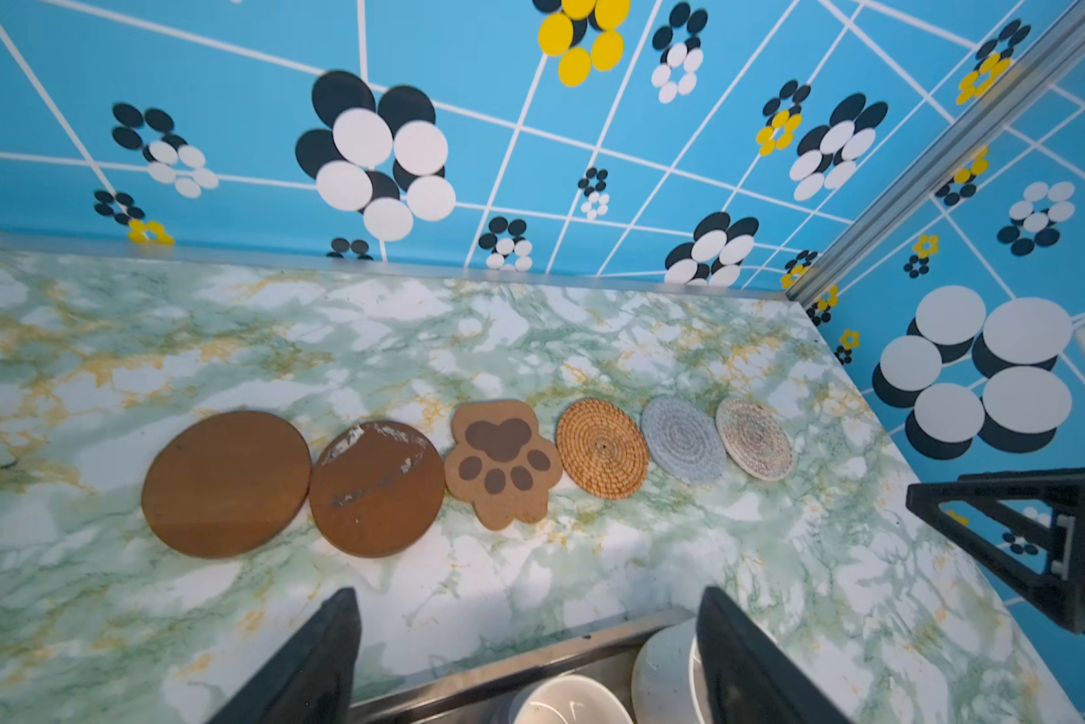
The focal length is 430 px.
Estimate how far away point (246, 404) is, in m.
0.382
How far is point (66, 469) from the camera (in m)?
0.317
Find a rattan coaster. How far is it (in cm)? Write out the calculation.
Position in the image: (600, 443)
Endpoints: (564, 412), (639, 487)
Apparent size = sqrt((639 - 564)^2 + (487 - 412)^2) = 106 px
Physical size ≈ 10.7 cm
Depth = focal length * physical size / apparent size = 430 * 10.7 / 106 = 43.4 cm
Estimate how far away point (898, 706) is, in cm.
40.8
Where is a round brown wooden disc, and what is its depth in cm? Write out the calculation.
Position in the image: (225, 489)
Endpoints: (190, 428), (266, 541)
Apparent size = sqrt((266 - 190)^2 + (541 - 428)^2) = 136 px
Physical size ≈ 10.9 cm
Depth = focal length * physical size / apparent size = 430 * 10.9 / 136 = 34.5 cm
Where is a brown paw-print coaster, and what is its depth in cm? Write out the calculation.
Position in the image: (501, 467)
Endpoints: (498, 401), (508, 525)
Apparent size = sqrt((508 - 498)^2 + (525 - 401)^2) = 124 px
Physical size ≈ 11.6 cm
Depth = focal length * physical size / apparent size = 430 * 11.6 / 124 = 40.2 cm
